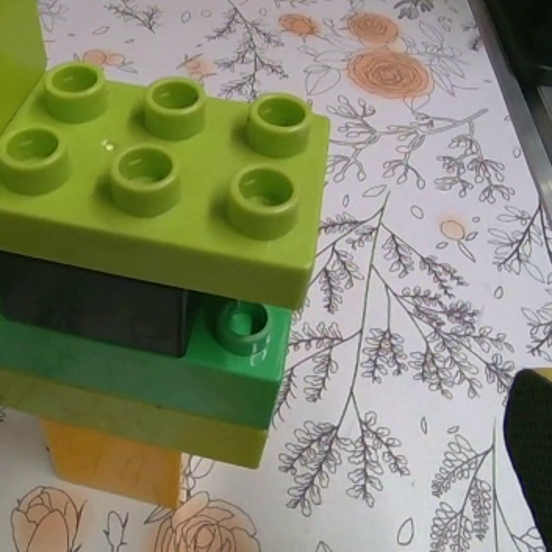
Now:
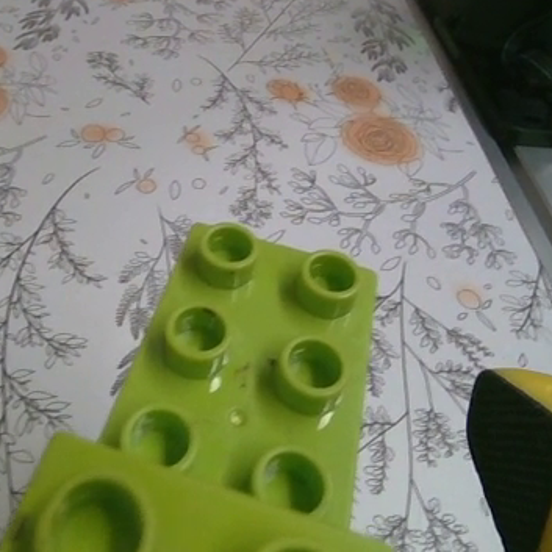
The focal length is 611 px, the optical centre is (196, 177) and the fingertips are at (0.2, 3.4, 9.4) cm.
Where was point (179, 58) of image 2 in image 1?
out of view
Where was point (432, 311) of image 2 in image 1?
[409, 239]
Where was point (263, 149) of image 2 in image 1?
[262, 78]
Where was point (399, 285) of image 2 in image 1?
[379, 212]
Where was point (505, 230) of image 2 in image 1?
[508, 167]
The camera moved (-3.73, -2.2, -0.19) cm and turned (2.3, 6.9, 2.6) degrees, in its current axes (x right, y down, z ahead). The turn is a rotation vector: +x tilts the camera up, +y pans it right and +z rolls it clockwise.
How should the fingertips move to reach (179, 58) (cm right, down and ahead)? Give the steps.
Same point in image 1: out of view, so can't triangulate
Depth by eye ~ 34.1 cm
Right of the camera = (x - centre x) * depth / focal length = (179 - 196) * 34.1 / 611 = -0.9 cm
Down from the camera = (y - centre y) * depth / focal length = (58 - 177) * 34.1 / 611 = -6.6 cm
From the fingertips = (right, down, depth) - fingertips = (-0.9, -6.6, 34.1) - (0.2, 3.4, 9.4) = (-1.1, -10.0, 24.7) cm
Is that point where the fingertips would close? no
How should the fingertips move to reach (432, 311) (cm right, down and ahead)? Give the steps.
Same point in image 1: (409, 239)
Lens distortion: small
Corrected for the turn = (409, 239) rotated by (-2.3, -6.9, -2.6) degrees = (333, 254)
Disparity in x = 333 - 432 = -99 px
Pixels from centre = 333 - 196 = 137 px
Depth = (focal length * move right - pixels from centre * move ahead) / disparity = (611 * (-3.73) - 137 * (-0.19)) / (-99) = (-2279.03 - (-26.03)) / (-99) = -2253 / (-99) = 22.8 cm
Right of the camera = (x - centre x) * depth / focal length = (432 - 196) * 22.8 / 611 = 8.8 cm
Down from the camera = (y - centre y) * depth / focal length = (311 - 177) * 22.8 / 611 = 5.0 cm
From the fingertips = (right, down, depth) - fingertips = (8.8, 5.0, 22.8) - (0.2, 3.4, 9.4) = (8.6, 1.6, 13.4) cm
Is that point where the fingertips would close? no
